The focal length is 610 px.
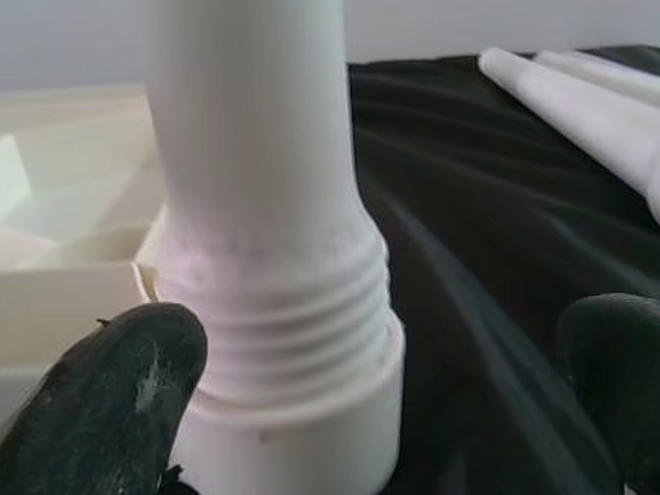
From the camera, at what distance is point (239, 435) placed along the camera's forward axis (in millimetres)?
144

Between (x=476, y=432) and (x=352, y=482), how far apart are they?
0.051m

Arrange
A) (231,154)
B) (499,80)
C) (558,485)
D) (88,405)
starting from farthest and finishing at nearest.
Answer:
(499,80)
(558,485)
(231,154)
(88,405)

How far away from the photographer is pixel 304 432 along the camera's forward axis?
0.145 metres

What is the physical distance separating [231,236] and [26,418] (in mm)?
68

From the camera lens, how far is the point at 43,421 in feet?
0.206

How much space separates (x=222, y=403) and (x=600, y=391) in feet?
0.285

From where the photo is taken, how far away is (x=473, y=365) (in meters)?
0.218

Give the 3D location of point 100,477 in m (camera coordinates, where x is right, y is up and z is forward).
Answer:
(-0.024, -0.024, 0.064)

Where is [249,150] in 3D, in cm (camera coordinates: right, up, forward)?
(-1.6, 1.9, 12.1)

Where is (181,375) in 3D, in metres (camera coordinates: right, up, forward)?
(-0.022, -0.019, 0.090)

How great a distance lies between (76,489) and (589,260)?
0.823 ft

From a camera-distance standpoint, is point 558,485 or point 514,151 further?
point 514,151

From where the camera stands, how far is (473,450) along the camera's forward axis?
0.186 metres

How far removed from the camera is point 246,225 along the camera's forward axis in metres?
0.127

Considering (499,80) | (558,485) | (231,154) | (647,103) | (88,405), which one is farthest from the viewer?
(499,80)

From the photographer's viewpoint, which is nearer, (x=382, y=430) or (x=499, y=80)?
(x=382, y=430)

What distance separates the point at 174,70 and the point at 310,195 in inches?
1.42

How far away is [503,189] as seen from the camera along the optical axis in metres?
0.347

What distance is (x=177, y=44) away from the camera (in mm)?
114

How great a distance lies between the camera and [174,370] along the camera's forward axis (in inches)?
3.43

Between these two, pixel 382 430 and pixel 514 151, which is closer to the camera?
pixel 382 430

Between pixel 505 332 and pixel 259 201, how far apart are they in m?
0.141
